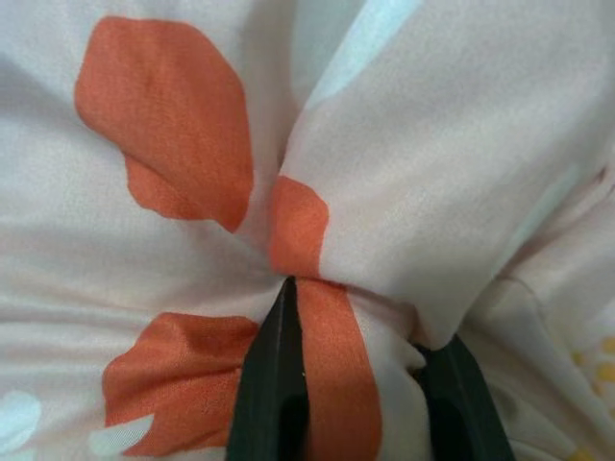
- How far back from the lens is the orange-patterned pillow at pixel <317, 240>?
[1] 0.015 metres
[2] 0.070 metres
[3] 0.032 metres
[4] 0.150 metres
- [2]
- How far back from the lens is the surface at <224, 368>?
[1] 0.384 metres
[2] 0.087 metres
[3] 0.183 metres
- [2]
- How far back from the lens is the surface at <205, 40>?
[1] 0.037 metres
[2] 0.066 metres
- [2]
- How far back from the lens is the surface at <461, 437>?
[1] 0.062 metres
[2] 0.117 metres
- [1]
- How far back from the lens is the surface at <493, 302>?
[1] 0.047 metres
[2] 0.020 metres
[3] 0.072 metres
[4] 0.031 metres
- [3]
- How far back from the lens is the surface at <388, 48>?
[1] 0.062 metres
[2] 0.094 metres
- [1]
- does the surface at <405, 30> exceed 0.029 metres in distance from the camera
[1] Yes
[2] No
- [1]
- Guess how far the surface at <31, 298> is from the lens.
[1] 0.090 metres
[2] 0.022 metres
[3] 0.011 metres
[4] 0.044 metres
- [1]
